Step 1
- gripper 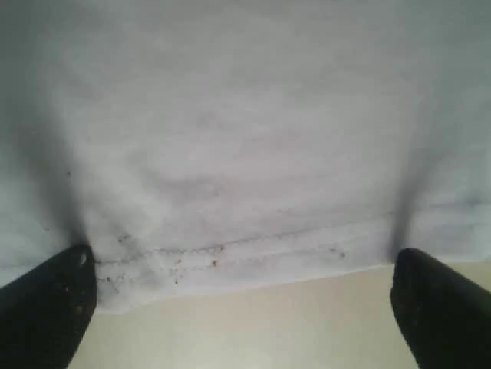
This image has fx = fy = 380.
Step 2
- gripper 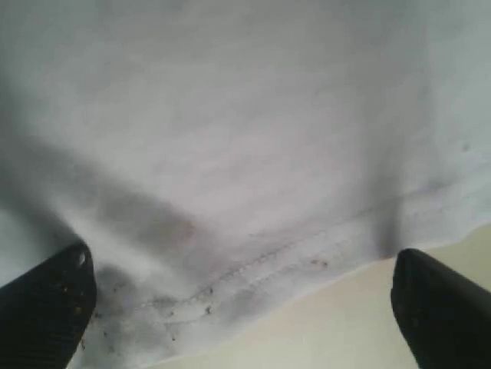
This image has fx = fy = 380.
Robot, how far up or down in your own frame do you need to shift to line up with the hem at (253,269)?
down: 10 mm
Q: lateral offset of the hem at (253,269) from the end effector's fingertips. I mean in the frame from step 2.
right: 4 mm
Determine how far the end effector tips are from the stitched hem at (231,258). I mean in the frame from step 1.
approx. 17 mm
